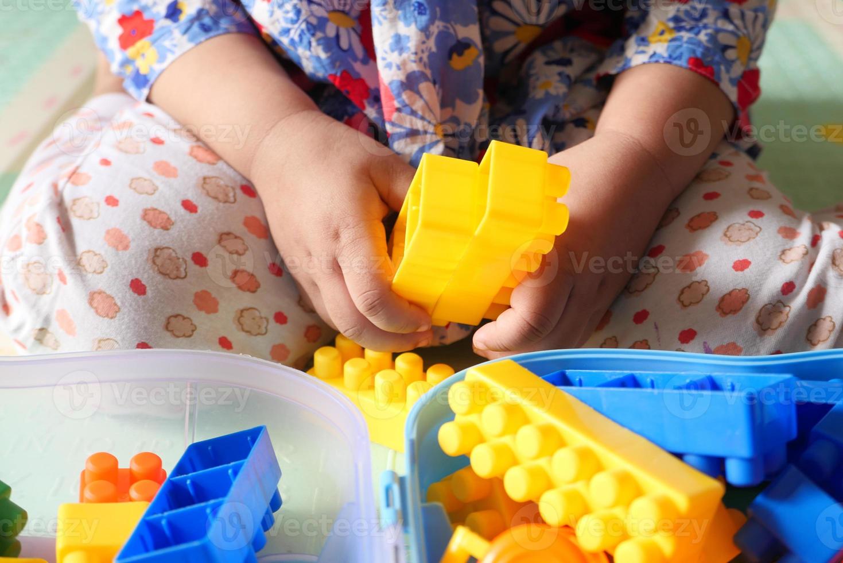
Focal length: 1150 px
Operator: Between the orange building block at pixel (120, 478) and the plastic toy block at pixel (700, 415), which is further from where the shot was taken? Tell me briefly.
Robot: That's the orange building block.
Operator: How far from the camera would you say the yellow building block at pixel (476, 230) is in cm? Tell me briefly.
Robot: Close to 35.7 centimeters.
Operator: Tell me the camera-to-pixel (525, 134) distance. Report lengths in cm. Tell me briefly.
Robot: Maybe 48.1 centimeters.
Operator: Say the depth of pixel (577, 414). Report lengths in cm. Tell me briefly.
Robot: Maybe 33.9 centimeters.
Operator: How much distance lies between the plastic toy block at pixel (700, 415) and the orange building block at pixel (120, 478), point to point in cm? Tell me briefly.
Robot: It's about 18.7 centimeters.
